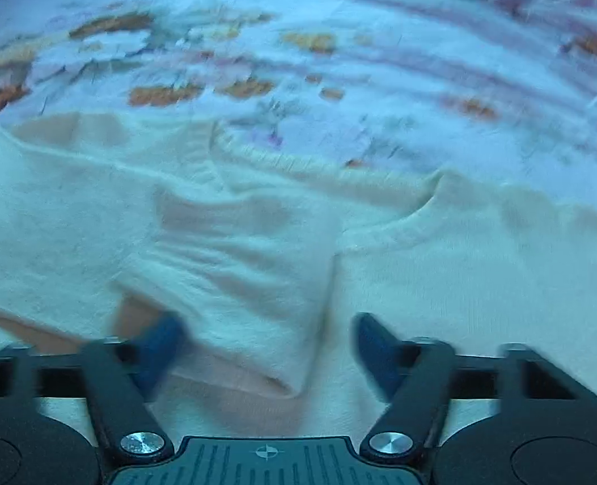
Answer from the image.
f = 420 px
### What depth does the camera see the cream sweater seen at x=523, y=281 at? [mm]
Close to 197 mm.

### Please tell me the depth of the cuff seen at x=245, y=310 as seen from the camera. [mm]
The cuff seen at x=245, y=310 sits about 172 mm away.

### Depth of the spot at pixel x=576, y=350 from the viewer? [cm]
Depth: 16.7 cm.

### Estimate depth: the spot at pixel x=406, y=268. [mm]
The camera is 197 mm from the spot at pixel x=406, y=268.

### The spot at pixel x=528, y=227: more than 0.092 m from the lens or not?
Yes.

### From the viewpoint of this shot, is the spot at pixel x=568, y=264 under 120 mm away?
No.

